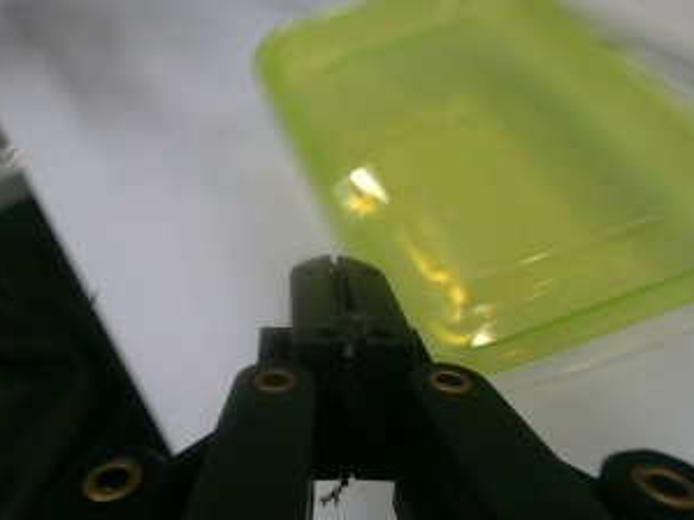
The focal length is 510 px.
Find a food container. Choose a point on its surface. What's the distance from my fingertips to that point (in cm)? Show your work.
Where the fingertips would meet: at (322, 307), depth ≈ 11.2 cm
Food container: at (535, 163), depth ≈ 20.4 cm
Ahead = object depth - fingertip depth = 20.4 - 11.2 = 9.2 cm
Right of the fingertips ≈ 9.4 cm
Down from the fingertips ≈ -5.3 cm
Straight-line distance = √(ahead² + right² + down²) = √(9.2² + 9.4² + (-5.3)²) = 14.2 cm
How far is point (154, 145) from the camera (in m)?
0.24
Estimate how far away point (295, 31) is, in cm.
26.0
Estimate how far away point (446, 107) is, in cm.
22.7
